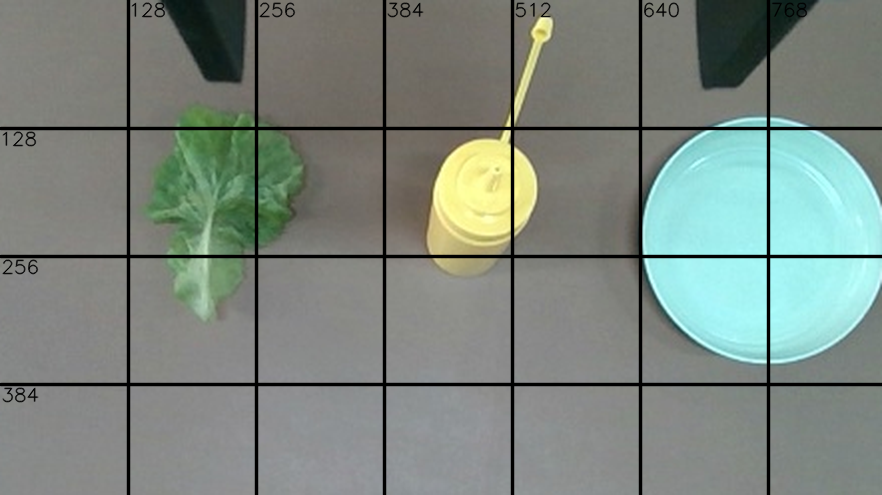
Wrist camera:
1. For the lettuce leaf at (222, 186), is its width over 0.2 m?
no
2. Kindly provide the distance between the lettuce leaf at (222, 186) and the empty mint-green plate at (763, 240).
0.442 m
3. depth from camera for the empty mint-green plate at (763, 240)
0.633 m
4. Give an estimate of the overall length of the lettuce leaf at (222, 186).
0.158 m
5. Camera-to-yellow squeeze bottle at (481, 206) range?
0.461 m
